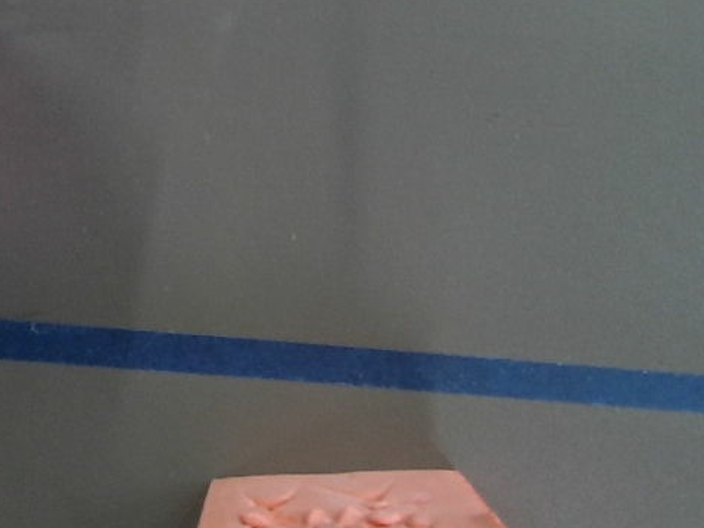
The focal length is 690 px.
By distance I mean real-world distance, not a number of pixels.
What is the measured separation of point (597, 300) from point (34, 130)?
146 millimetres

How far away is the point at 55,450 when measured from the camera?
163 mm

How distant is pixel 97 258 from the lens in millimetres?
164

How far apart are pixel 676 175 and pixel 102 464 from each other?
162 millimetres

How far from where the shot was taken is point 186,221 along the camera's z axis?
166 mm

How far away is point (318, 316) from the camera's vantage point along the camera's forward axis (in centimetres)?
17.1

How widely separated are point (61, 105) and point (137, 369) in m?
0.067

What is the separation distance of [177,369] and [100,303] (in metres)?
0.025

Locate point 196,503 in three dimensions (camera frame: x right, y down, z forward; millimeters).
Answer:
(-39, 60, 168)

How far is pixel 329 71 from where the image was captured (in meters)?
0.170

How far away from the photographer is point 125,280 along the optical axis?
0.165m

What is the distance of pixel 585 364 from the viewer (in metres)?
0.179

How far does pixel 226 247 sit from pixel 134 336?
31mm

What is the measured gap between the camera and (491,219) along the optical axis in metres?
0.176

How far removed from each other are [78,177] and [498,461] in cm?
12.7

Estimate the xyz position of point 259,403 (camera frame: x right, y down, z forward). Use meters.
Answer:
(-0.023, 0.035, 0.169)

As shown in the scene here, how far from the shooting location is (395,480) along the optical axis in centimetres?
16.6

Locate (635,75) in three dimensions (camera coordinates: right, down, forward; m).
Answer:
(0.072, -0.048, 0.179)
